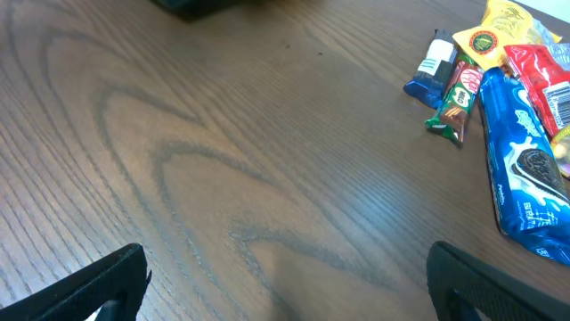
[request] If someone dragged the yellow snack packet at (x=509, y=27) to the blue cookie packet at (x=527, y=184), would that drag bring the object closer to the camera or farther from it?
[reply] closer
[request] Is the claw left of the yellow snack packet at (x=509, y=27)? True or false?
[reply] True.
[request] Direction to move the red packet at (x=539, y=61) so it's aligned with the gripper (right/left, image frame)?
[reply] left
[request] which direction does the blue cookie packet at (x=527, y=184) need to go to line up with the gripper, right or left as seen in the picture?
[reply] left
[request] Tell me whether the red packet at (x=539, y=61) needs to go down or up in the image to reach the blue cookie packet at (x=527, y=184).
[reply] down
